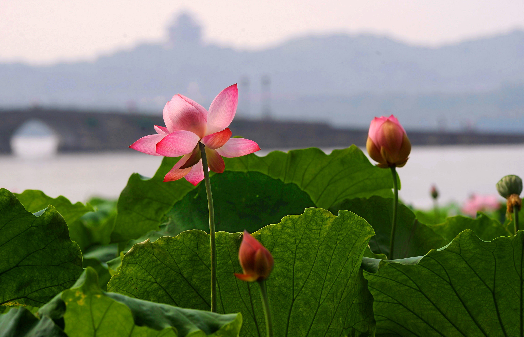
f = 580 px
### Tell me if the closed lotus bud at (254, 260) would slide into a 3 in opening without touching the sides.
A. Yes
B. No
A

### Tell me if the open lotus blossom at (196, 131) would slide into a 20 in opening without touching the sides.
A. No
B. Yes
B

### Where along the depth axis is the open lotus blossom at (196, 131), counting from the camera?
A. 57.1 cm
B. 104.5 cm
B

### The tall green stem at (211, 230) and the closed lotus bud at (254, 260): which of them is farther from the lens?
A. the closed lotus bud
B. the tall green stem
B

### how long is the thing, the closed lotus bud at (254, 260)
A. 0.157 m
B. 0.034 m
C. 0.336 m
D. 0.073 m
D

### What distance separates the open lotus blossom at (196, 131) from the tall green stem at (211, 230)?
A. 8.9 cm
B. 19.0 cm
B

